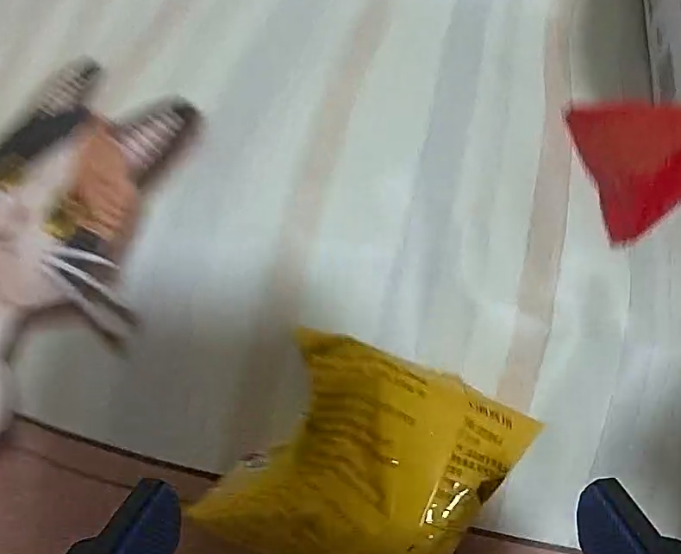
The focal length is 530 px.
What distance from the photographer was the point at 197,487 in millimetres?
148

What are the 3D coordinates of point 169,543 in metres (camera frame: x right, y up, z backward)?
(-0.036, -0.054, -0.095)

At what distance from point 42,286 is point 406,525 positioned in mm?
134

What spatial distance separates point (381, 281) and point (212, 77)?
9.8 centimetres

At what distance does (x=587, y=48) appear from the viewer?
0.632 feet

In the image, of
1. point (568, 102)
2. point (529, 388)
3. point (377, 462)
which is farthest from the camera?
point (568, 102)

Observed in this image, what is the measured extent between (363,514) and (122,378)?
8.4 centimetres

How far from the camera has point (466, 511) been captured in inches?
4.92

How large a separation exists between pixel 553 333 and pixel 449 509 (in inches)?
2.63

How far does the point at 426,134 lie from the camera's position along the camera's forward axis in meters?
0.17

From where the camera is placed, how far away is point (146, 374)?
0.15 meters

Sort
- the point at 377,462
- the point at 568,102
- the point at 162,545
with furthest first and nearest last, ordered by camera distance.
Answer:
the point at 568,102 > the point at 377,462 > the point at 162,545

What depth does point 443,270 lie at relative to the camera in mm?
162

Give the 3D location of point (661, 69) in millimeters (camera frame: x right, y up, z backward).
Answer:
(130, 90, -179)

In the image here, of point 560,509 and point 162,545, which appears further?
point 560,509

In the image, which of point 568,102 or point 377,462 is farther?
point 568,102

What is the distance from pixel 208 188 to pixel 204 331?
4.6 centimetres

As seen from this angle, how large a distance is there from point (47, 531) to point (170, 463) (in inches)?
2.28

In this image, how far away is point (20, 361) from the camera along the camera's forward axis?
5.96 inches

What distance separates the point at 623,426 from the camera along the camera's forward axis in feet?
0.48

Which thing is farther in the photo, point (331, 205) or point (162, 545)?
point (331, 205)

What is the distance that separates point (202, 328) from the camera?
0.15 meters

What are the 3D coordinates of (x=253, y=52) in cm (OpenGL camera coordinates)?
(-3.3, 8.5, -18.6)
